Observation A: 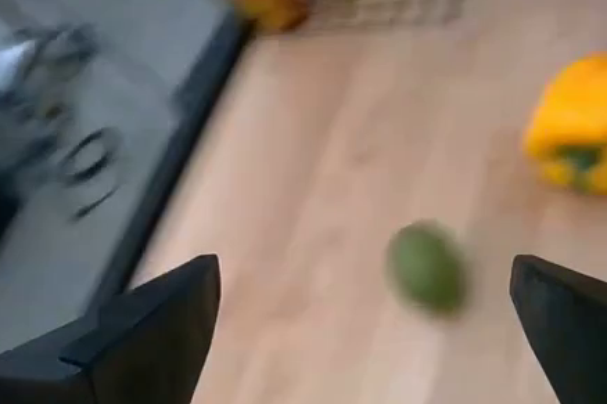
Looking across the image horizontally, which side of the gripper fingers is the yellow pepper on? right
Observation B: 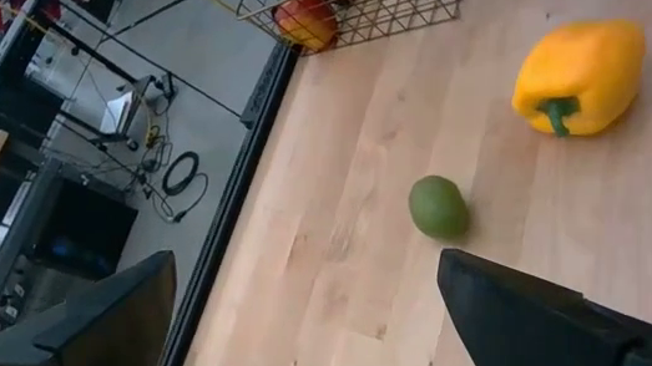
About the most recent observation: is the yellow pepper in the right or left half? right
